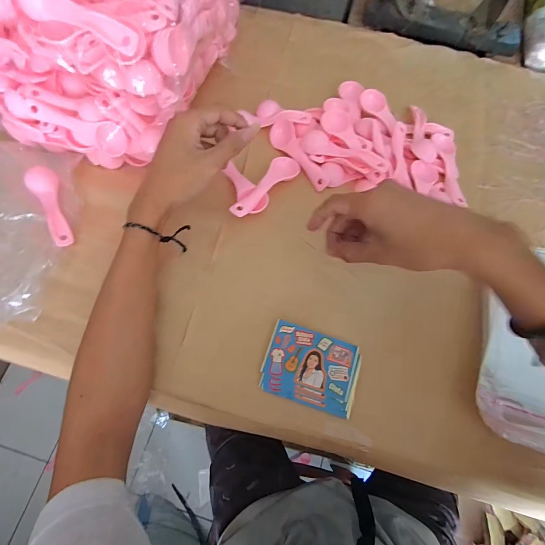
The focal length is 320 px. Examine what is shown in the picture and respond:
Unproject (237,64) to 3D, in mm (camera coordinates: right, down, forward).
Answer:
(-54, -299, 499)

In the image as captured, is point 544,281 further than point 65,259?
No

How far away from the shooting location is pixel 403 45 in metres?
0.545

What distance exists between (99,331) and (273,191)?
9.91 inches

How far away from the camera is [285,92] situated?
490 mm

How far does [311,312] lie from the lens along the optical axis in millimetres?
380

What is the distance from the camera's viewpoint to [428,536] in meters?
0.466

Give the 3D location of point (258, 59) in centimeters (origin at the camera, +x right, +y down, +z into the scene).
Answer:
(-2.3, -31.0, 50.8)

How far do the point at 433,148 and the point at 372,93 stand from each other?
0.114m

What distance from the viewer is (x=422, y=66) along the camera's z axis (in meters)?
0.531

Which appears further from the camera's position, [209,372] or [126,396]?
[209,372]

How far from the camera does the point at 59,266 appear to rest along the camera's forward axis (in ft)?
1.165

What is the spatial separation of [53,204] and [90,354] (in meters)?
0.211

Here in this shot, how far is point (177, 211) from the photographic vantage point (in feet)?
1.271

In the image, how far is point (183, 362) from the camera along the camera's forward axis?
1.083 ft

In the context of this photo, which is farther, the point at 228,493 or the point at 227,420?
the point at 228,493

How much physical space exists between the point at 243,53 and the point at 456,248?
1.435 ft

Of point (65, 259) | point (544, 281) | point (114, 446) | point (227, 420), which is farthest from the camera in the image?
point (65, 259)

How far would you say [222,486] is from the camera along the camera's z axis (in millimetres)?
498

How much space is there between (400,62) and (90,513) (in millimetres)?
669

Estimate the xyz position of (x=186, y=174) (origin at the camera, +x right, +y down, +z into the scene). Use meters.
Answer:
(-0.088, -0.095, 0.327)

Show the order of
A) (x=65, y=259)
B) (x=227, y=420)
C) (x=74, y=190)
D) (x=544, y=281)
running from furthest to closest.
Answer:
(x=74, y=190) > (x=65, y=259) > (x=227, y=420) > (x=544, y=281)

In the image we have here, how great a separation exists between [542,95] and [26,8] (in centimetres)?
65.4
